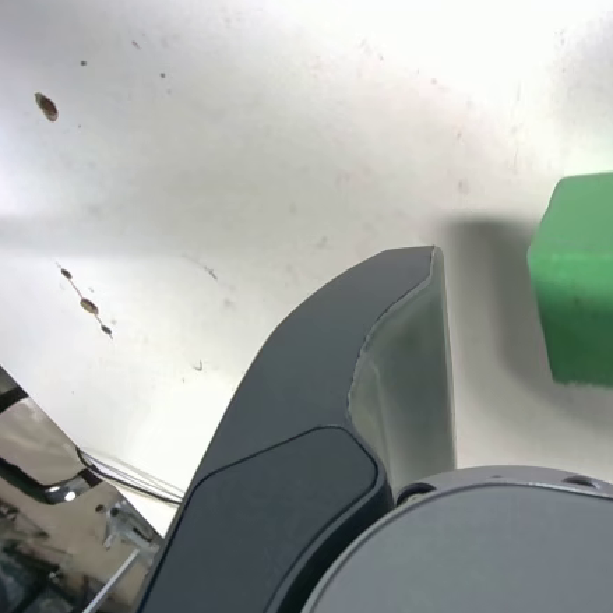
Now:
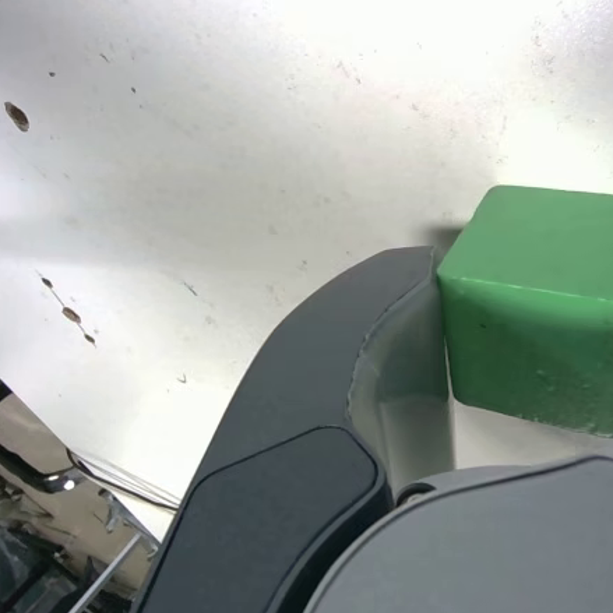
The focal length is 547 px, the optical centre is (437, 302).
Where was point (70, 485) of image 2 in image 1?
[71, 496]
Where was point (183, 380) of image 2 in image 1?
[199, 368]
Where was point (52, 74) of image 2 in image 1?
[83, 63]
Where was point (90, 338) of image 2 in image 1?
[106, 329]
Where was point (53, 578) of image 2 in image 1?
[48, 599]
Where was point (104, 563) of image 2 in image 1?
[100, 582]
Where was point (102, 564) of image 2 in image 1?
[99, 583]
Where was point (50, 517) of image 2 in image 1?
[46, 536]
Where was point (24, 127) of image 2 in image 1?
[53, 117]
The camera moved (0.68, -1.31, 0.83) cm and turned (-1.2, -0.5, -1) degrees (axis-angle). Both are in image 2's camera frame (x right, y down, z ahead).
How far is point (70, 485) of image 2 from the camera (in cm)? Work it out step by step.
Match in image 1: (71, 496)
Lens distortion: small
Without the rotation = (71, 496) rotated by (1.2, 0.5, 1) degrees = (77, 476)
Parallax in y = 476 - 485 = -9 px, too small to triangulate
Estimated depth ≈ 99.0 cm
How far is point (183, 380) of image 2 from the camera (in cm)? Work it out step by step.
Match in image 1: (199, 368)
Lens distortion: small
Without the rotation = (199, 368) rotated by (1.2, 0.5, 1) degrees = (204, 352)
Parallax in y = 352 - 380 = -28 px
Pixels from centre = 352 - 302 = 50 px
Depth = (focal length × move down - pixels from centre × move ahead) / parallax = (547 × (-1.31) - 50 × 0.83) / (-28) = (-716.57 - 41.5) / (-28) = -758.07 / (-28) = 27.1 cm
